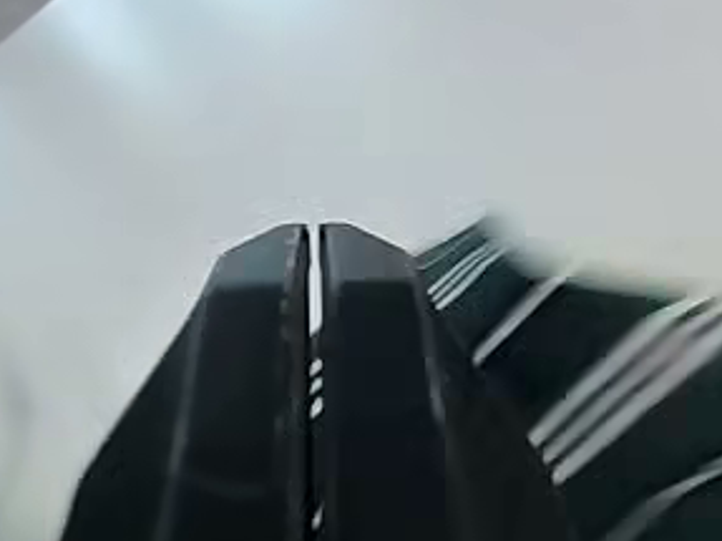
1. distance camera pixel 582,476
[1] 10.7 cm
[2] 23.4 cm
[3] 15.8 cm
3
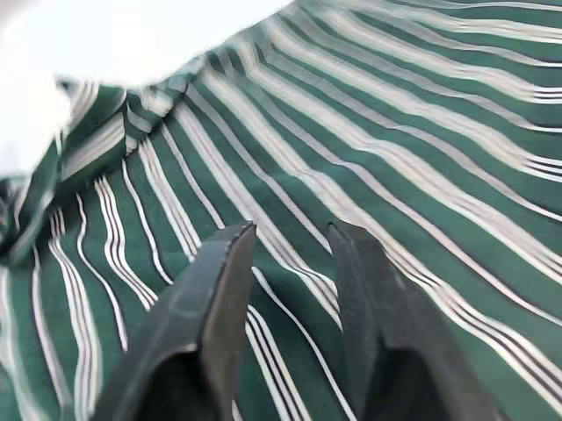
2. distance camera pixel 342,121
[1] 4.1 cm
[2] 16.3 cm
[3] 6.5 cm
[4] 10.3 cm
2
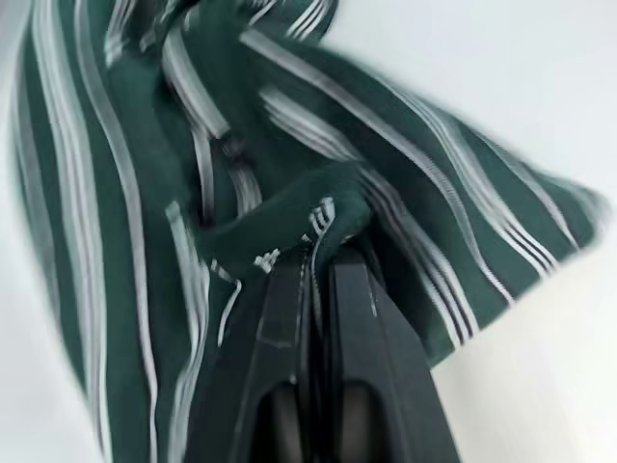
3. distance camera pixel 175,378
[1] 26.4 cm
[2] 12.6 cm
2
